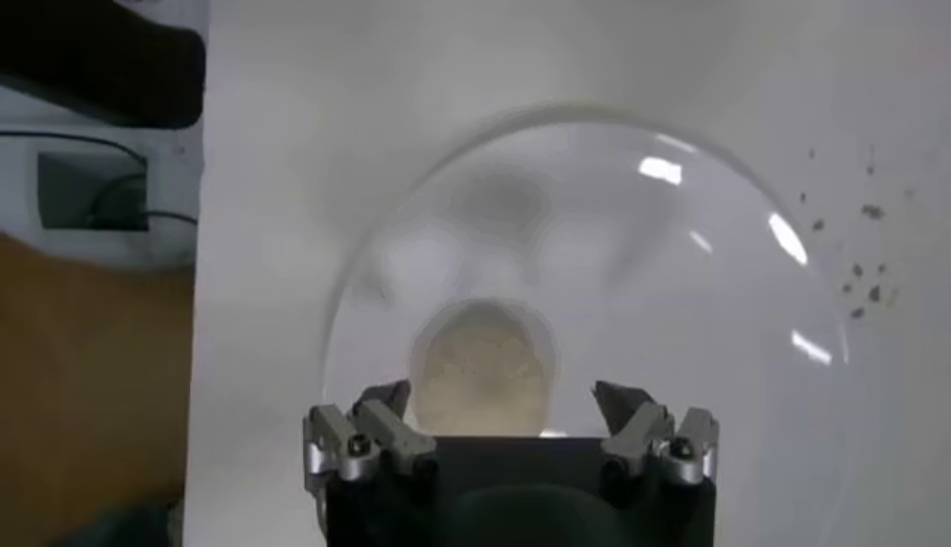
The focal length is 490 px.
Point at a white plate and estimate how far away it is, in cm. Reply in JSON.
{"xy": [583, 220], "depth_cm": 30.9}
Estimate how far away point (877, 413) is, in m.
0.33
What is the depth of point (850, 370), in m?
0.33
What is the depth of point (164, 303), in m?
0.97
